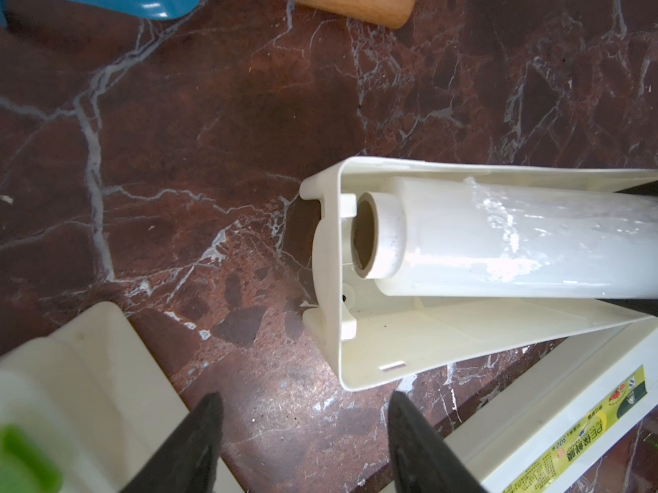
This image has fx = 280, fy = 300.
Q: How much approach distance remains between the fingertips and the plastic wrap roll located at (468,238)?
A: around 4.3 cm
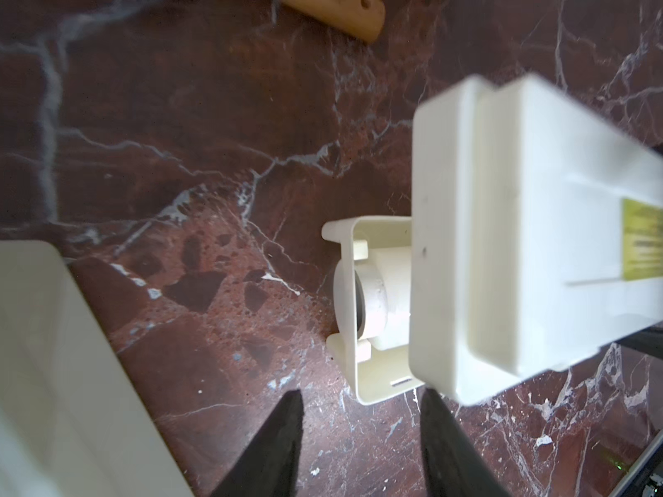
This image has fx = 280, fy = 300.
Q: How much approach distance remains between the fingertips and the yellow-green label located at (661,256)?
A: around 4.4 cm
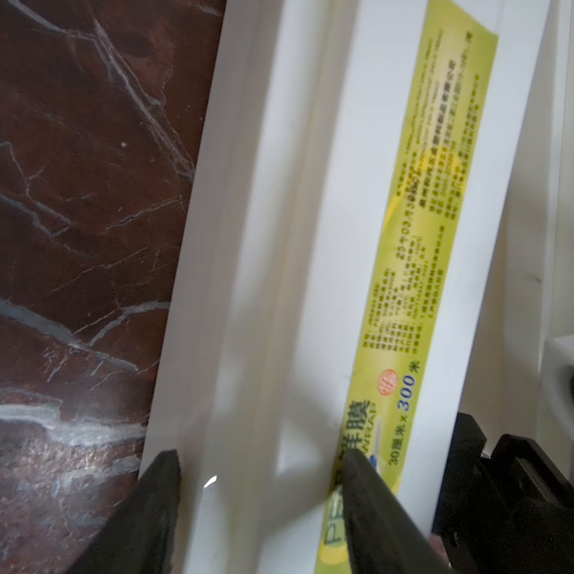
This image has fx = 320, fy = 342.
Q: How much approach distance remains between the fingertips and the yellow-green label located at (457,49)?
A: around 4.0 cm
